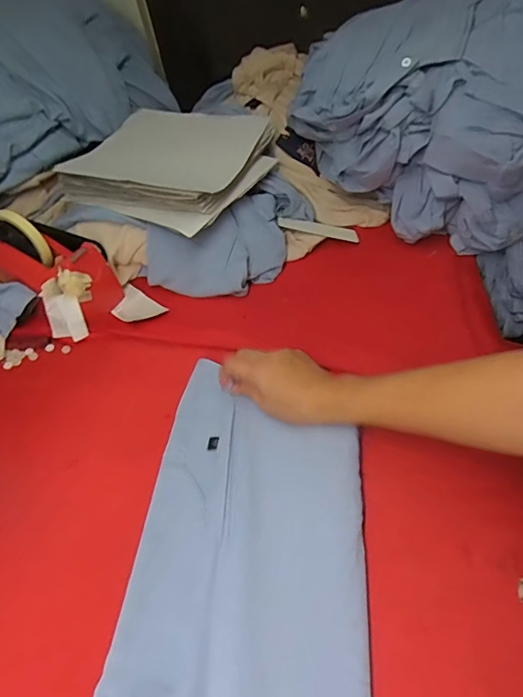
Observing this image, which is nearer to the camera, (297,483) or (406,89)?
(297,483)

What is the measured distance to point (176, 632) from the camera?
38.0 cm

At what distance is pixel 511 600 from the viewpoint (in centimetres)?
38.2

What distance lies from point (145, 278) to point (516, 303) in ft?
1.764

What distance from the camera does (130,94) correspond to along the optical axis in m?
0.877

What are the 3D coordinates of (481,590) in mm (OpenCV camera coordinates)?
(178, 196, 389)

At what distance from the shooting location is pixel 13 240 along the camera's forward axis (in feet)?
2.035

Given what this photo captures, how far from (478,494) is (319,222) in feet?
1.479

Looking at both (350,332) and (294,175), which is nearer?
(350,332)

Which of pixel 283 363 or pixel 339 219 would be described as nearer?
pixel 283 363

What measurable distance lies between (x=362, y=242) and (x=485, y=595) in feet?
1.584

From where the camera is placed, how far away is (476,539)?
1.369ft

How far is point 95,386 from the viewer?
0.564 meters

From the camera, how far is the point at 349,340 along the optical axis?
0.561 m

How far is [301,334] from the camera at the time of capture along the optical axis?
1.892ft

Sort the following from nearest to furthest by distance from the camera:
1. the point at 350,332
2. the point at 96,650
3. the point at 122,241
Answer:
1. the point at 96,650
2. the point at 350,332
3. the point at 122,241

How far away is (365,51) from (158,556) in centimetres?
68.3

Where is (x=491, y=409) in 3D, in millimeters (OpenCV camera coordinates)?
(179, 47, 373)

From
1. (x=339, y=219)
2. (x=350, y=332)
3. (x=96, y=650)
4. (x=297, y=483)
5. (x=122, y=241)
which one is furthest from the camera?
(x=339, y=219)

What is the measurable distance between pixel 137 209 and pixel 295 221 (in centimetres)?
22.9

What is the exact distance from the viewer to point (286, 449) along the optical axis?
1.567ft

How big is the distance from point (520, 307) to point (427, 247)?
0.164 m

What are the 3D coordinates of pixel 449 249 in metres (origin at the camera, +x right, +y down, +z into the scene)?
(0.267, -0.141, 0.686)
